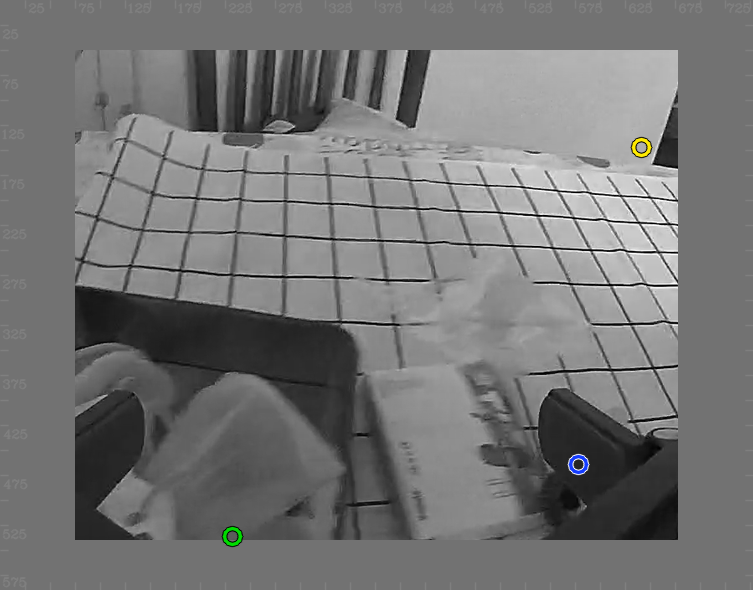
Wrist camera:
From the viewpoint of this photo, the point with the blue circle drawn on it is 119 millimetres away.
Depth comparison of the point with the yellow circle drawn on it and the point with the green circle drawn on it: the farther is the point with the yellow circle drawn on it.
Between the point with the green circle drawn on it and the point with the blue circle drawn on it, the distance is 195 millimetres.
